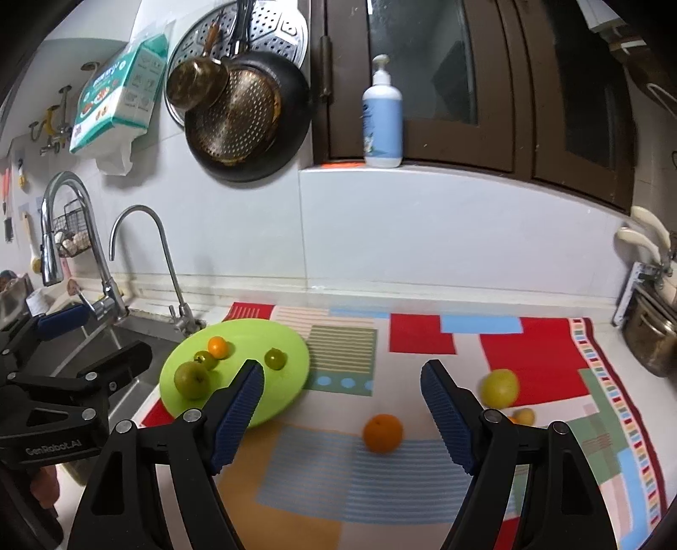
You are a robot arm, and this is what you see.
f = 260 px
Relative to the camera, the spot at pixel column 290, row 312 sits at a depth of 44.6 centimeters.
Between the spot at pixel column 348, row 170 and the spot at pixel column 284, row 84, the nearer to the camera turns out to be the spot at pixel column 284, row 84.
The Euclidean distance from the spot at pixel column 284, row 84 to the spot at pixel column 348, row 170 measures 16.3 centimeters.
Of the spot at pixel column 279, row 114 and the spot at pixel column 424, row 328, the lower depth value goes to the spot at pixel column 279, row 114.
